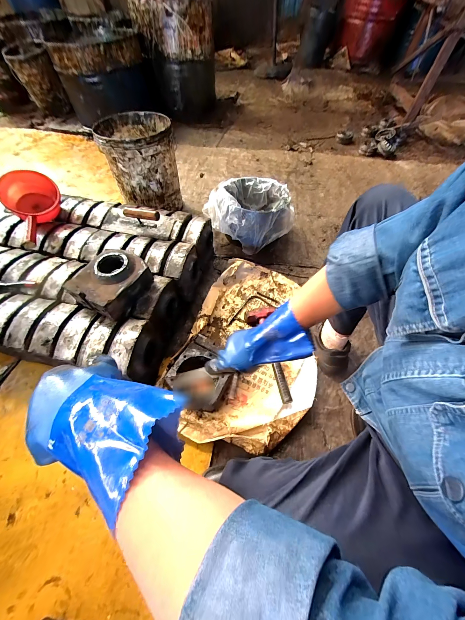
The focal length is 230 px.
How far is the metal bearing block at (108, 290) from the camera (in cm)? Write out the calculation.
Endpoints: (87, 307), (138, 257)
True span: about 21.0 cm
Span in the image = sqrt((138 - 87)^2 + (307 - 257)^2) = 71 px
Distance = focal length * true span / span in the image = 230 * 21.0 / 71 = 68.0 cm
